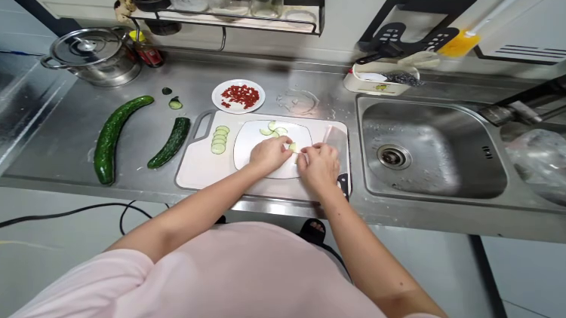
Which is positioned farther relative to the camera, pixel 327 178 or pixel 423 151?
pixel 423 151

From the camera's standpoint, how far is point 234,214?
1.56 metres

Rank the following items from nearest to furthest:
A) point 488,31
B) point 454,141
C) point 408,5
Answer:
point 408,5 → point 488,31 → point 454,141

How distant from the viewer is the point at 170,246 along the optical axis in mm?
342

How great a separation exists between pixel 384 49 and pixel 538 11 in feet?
0.91

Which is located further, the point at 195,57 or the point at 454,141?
the point at 454,141

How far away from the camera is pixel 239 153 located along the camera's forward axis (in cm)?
56.9

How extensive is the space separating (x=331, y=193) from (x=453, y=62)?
0.57m

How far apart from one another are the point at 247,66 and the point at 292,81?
16.8 cm

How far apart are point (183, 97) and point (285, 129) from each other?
31.0 centimetres

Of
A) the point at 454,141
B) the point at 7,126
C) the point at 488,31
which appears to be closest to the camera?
the point at 488,31

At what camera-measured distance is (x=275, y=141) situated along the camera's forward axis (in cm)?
51.7

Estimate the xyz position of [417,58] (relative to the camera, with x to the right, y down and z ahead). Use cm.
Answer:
(32.8, -31.9, 55.2)

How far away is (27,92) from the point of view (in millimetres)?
569

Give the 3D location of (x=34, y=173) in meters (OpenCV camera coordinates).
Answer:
(-0.575, 0.047, 0.533)

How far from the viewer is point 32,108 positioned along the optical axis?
1.847ft

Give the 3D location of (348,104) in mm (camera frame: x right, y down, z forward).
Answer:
(191, -207, 687)

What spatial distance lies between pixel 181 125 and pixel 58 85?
0.43m

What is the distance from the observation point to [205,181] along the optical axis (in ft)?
1.82

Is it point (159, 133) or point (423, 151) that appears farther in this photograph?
point (423, 151)

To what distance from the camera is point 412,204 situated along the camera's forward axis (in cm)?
61.5

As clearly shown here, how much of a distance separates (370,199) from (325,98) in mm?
355

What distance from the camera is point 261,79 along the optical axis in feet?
2.23
